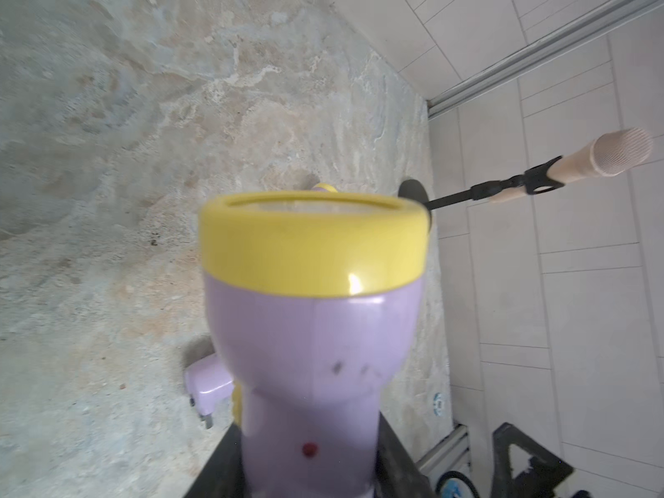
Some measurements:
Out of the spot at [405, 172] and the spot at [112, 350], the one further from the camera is the spot at [405, 172].
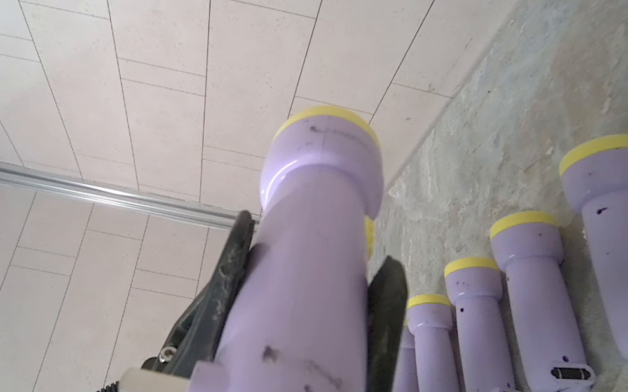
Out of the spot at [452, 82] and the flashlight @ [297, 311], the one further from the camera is the spot at [452, 82].
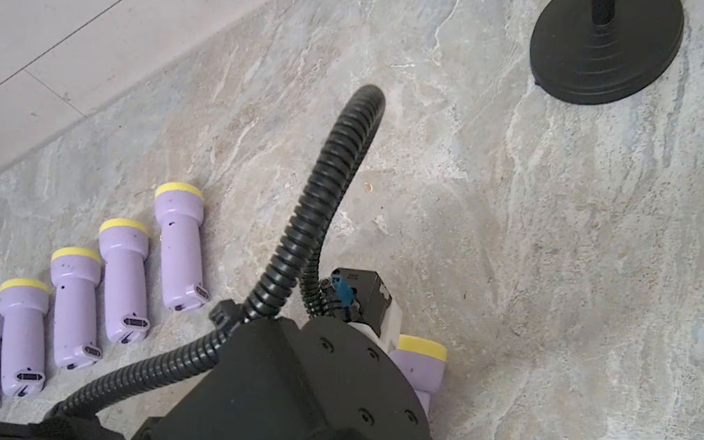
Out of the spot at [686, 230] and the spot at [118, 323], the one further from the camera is the spot at [118, 323].
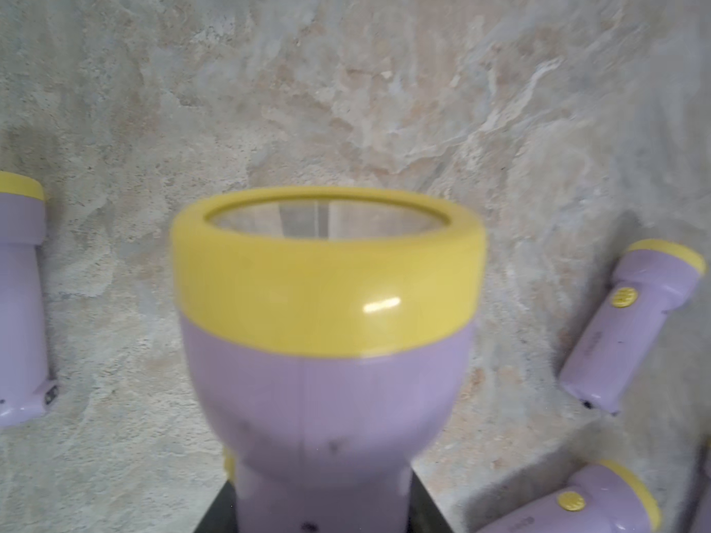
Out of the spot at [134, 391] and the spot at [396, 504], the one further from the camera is the spot at [134, 391].
